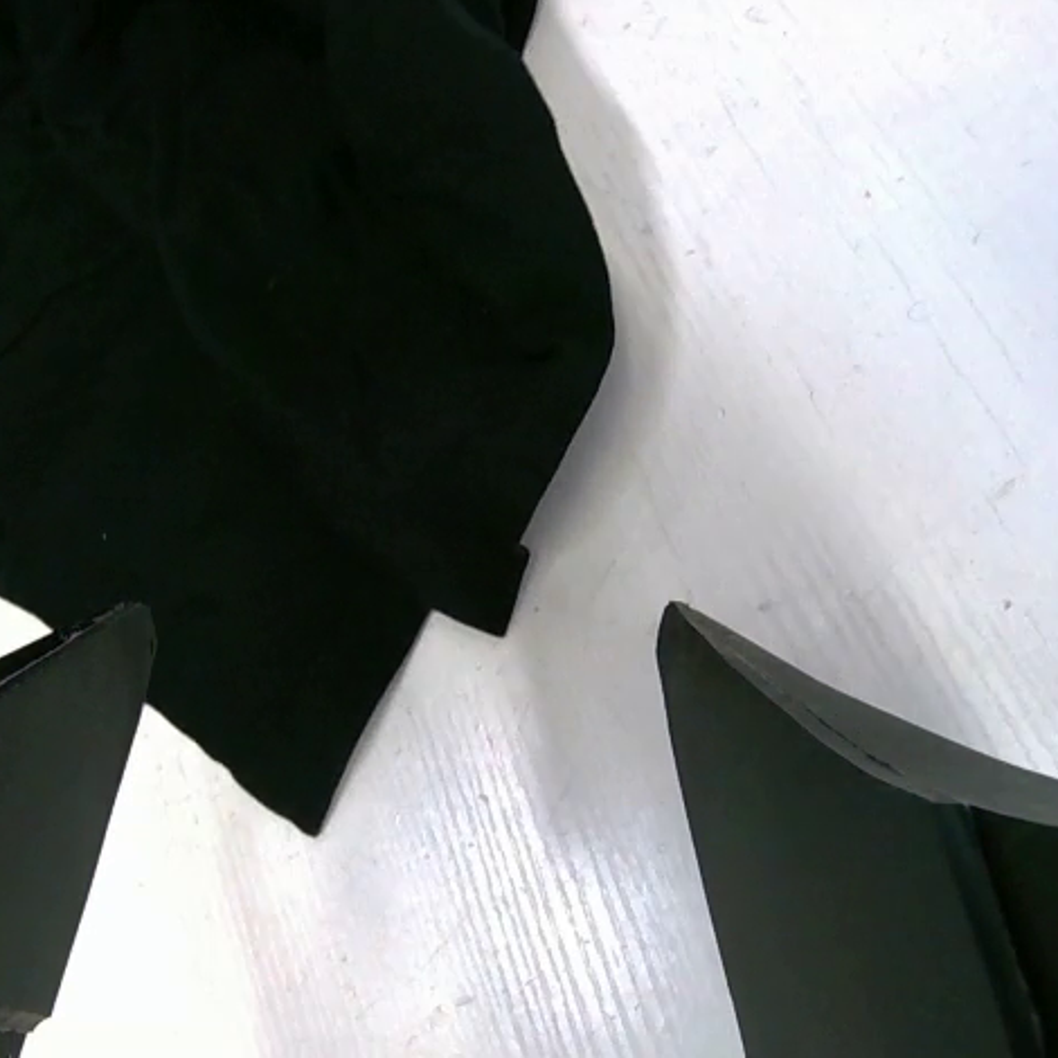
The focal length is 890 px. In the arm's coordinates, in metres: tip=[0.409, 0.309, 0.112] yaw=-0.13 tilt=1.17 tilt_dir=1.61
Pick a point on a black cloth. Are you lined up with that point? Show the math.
Black cloth: at (5, 264)
Where the gripper would land, going straight down: (543, 674)
Gap right in the picture ≈ -0.201 m
Gap up in the picture ≈ 0.157 m
Picture right, in the arm's axes = (cos(yaw), sin(yaw)) = (cos(-0.13), sin(-0.13)) = (0.992, -0.130)
Picture up, in the arm's axes = (-sin(yaw), cos(yaw)) = (0.130, 0.992)
Move = gap right × picture right + gap up × picture up = -0.201 × (0.992, -0.130) + 0.157 × (0.130, 0.992) = (-0.179, 0.182) m
New position = tip + move = (0.409, 0.309) + (-0.179, 0.182) = (0.230, 0.491) m
Length of the move = √((-0.179)² + 0.182²) = 0.255 m
Lined up (within 0.02 m)? 0.255 ≥ 0.02, so no
